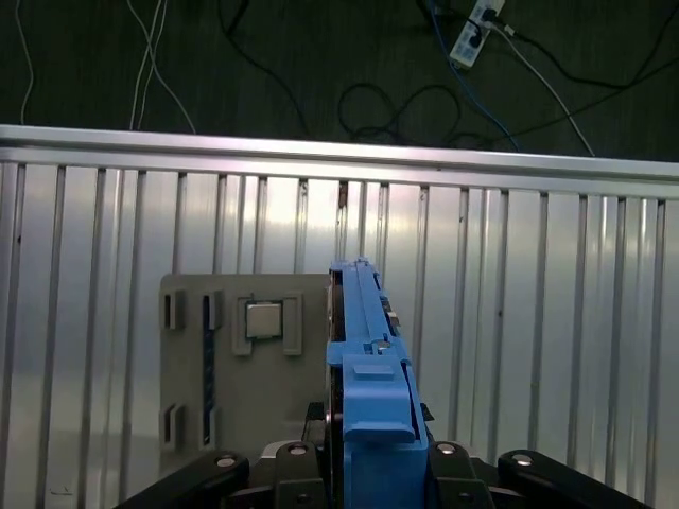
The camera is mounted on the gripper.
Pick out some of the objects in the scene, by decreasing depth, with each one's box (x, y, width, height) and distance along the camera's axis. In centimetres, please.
black cable: [337, 83, 153, 63], 127.5 cm
white power strip: [450, 0, 55, 69], 126.0 cm
small metal block: [246, 302, 36, 36], 39.4 cm

